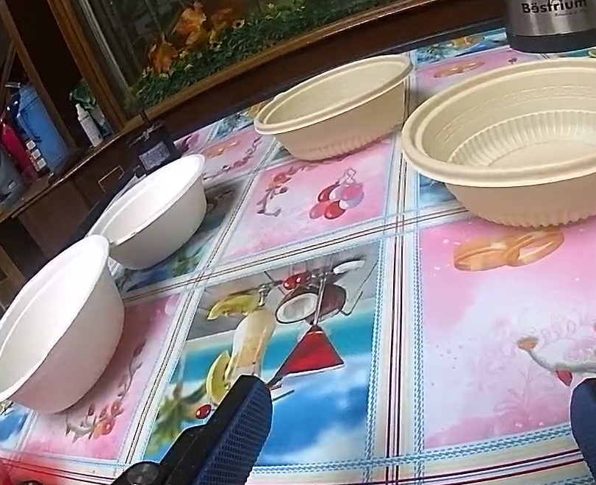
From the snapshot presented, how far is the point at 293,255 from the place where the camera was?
278 millimetres

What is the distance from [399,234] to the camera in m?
0.244

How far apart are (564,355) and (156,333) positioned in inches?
9.44

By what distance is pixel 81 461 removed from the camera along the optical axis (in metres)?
0.224

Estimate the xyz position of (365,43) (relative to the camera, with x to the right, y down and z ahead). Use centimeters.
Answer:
(16.0, -54.5, 114.7)

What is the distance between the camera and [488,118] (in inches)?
10.12

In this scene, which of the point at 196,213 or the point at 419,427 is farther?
the point at 196,213

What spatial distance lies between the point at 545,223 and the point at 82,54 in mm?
1572

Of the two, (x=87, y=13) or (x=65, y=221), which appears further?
(x=65, y=221)

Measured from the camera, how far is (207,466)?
0.274 feet

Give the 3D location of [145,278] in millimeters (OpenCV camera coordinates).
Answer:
(-128, 28, 358)

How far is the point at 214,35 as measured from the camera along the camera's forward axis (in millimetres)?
1279

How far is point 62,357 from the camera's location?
0.233 m

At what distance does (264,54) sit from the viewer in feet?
4.028

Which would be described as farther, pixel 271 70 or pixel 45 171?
pixel 45 171

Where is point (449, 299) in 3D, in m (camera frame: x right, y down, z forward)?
(0.066, 0.025, 0.190)

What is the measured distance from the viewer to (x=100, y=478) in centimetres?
20.7

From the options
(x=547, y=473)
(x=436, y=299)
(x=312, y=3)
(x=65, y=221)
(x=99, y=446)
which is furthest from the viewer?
(x=65, y=221)

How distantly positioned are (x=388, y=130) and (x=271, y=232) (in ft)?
0.423

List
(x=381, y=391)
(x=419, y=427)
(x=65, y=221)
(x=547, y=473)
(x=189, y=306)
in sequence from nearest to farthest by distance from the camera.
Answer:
(x=547, y=473), (x=419, y=427), (x=381, y=391), (x=189, y=306), (x=65, y=221)

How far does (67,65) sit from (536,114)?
175.1 centimetres

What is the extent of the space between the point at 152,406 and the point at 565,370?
20.6 cm

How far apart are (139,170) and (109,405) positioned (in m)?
0.419
